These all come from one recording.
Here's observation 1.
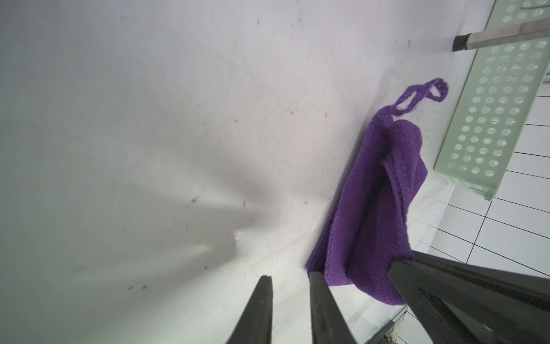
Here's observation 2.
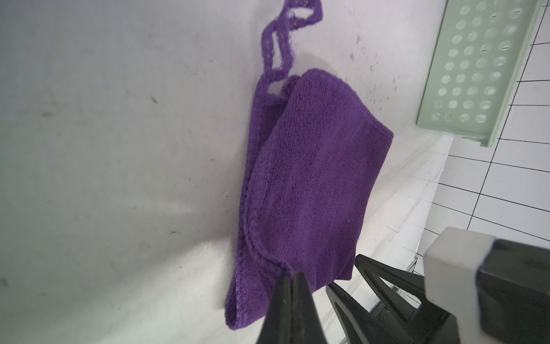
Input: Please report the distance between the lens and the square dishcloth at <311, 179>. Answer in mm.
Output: 122 mm
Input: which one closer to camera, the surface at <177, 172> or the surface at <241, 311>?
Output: the surface at <177, 172>
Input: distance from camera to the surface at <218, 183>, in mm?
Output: 97 mm
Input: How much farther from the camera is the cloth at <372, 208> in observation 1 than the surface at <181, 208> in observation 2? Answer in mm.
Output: 78 mm
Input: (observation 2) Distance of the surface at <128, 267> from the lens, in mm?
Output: 80 mm
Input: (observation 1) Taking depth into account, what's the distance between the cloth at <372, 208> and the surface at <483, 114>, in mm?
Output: 287 mm
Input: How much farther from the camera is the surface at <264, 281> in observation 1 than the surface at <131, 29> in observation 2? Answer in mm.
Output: 23 mm
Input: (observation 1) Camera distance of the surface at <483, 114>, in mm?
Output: 293 mm
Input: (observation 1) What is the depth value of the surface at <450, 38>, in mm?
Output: 226 mm
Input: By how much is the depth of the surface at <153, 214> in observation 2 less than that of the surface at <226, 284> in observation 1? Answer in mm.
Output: 24 mm
